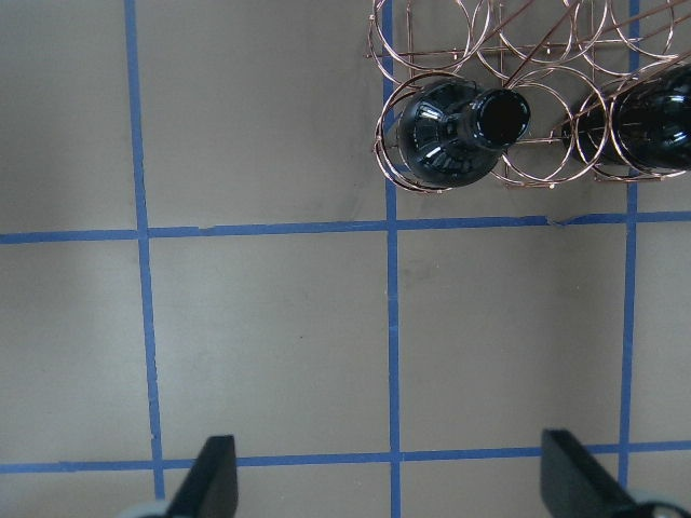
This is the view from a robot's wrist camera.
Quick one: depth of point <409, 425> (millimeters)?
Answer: around 510 mm
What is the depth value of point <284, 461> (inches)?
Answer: around 20.2 in
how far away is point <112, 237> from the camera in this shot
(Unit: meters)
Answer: around 0.487 m
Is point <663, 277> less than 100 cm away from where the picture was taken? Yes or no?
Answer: yes
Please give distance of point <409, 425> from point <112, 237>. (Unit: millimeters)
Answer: around 351 mm
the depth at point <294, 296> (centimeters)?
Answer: around 49.5 cm
